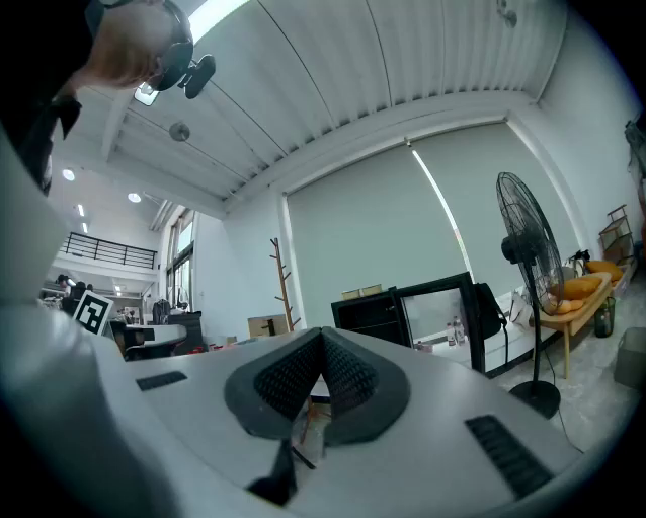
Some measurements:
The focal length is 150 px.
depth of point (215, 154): 4.7 feet.
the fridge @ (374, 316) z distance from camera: 2.6 feet.
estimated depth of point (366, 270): 4.8 feet.
